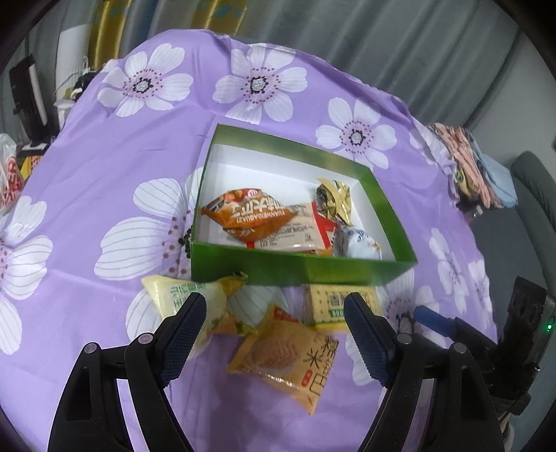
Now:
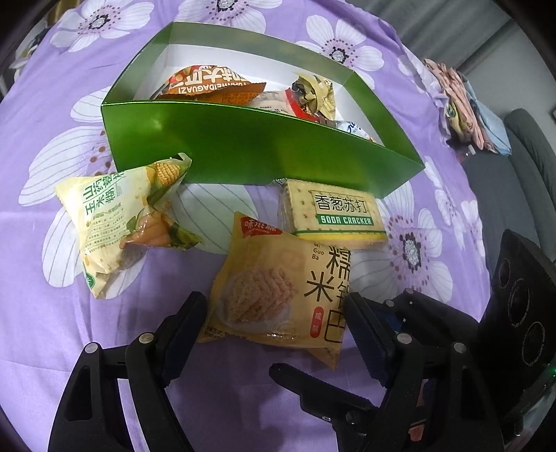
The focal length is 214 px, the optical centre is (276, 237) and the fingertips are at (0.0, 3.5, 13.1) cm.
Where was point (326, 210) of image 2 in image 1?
[336, 306]
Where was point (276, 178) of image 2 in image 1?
[302, 283]
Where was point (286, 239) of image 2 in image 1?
[300, 327]
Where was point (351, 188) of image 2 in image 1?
[357, 285]
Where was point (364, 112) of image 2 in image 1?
[374, 209]
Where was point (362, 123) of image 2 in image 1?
[372, 222]
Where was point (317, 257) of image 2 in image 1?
[316, 341]
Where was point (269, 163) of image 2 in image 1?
[298, 273]
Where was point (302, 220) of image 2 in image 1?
[319, 315]
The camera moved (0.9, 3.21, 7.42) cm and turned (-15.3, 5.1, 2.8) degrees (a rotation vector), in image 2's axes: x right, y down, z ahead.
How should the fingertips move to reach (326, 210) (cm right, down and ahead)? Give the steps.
Match in image 1: (336, 306)
Lens distortion: too large to triangulate
Estimated depth ≈ 16.2 cm
Right of the camera = (x - centre x) · depth / focal length = (326 - 276) · 16.2 / 214 = 3.8 cm
Down from the camera = (y - centre y) · depth / focal length = (210 - 237) · 16.2 / 214 = -2.0 cm
From the fingertips = (right, down, depth) - fingertips = (3.8, -2.0, 16.2) - (0.0, 3.5, 13.1) = (3.8, -5.5, 3.1) cm
Would the fingertips close on that exact spot? no
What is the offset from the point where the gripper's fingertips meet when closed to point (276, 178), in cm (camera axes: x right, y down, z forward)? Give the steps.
Match in image 1: (302, 283)
Lens distortion: too large to triangulate
Estimated depth ≈ 16.0 cm
Right of the camera = (x - centre x) · depth / focal length = (276 - 276) · 16.0 / 214 = 0.0 cm
Down from the camera = (y - centre y) · depth / focal length = (178 - 237) · 16.0 / 214 = -4.4 cm
From the fingertips = (right, down, depth) - fingertips = (0.0, -4.4, 16.0) - (0.0, 3.5, 13.1) = (0.0, -7.9, 2.9) cm
Would the fingertips close on that exact spot? no
